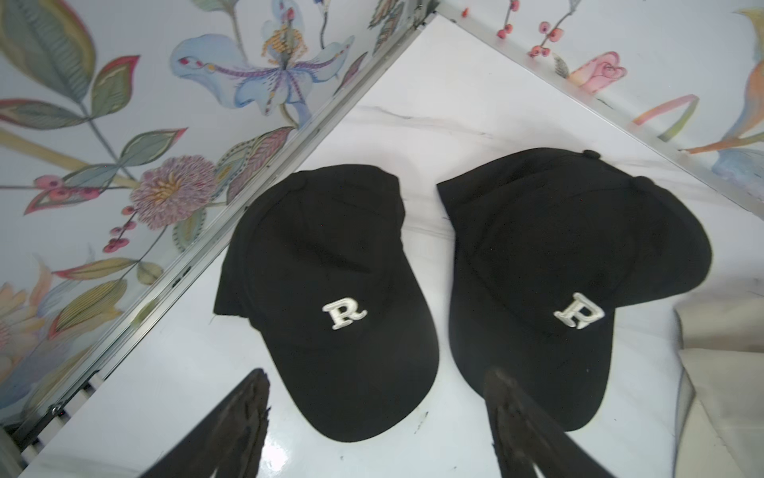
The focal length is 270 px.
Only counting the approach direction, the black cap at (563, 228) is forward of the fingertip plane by 13.2 centimetres.
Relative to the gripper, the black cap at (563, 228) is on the right.
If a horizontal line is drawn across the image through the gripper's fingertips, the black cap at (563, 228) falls above it.
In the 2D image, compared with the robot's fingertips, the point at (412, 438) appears lower.
